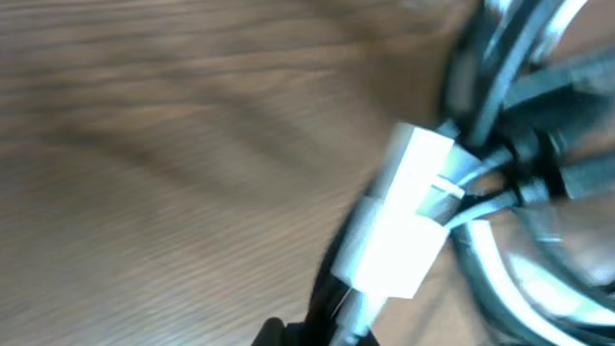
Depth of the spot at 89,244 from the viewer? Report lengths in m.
Roughly 0.237m.

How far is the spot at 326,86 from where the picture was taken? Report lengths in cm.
Roughly 33.6cm.

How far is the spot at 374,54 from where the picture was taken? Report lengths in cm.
Roughly 36.7cm.

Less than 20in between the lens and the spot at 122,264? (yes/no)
Yes.

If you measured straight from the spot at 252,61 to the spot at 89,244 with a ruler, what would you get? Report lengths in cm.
Roughly 16.5cm.

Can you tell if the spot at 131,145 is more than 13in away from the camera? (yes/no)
No.

